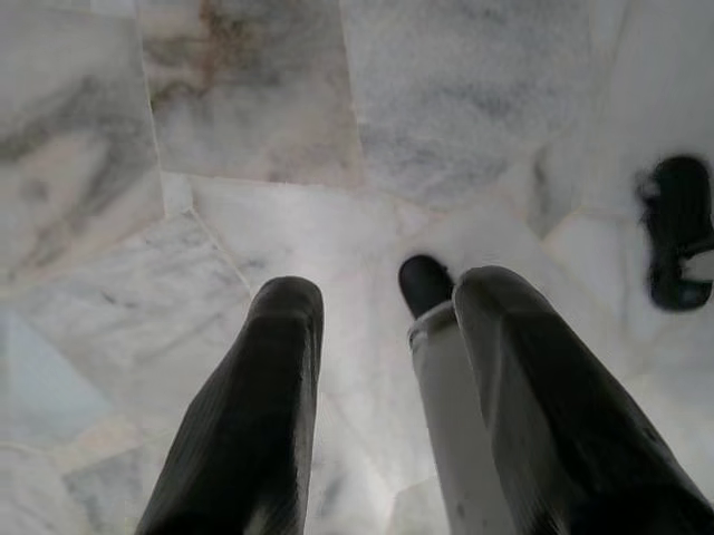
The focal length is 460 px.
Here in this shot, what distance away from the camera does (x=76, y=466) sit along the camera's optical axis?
78.9cm

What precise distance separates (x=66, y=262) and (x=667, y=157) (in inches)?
35.63

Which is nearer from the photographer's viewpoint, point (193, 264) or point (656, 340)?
point (656, 340)

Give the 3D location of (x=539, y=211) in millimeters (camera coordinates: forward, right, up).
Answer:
(608, 241, 79)

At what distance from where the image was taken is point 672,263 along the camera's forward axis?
579 mm

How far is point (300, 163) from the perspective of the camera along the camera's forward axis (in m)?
0.65

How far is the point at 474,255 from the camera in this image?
626mm

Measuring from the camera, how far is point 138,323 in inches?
28.55

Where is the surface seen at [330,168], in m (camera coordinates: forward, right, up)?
(0.646, -0.043, 0.144)

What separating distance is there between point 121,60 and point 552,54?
2.072 feet

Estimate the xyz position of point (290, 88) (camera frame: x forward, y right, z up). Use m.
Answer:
(0.645, -0.101, 0.260)

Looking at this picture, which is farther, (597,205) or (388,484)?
(388,484)

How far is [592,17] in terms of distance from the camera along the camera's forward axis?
0.58m

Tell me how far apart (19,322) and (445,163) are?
75.9 cm

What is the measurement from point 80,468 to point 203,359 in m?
0.33

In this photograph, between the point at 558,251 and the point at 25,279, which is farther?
the point at 25,279

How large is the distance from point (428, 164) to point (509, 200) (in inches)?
4.71

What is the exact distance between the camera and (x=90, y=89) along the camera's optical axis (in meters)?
0.70

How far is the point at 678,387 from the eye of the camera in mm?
591

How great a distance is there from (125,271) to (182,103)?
0.917 ft

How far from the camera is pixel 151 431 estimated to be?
29.26 inches
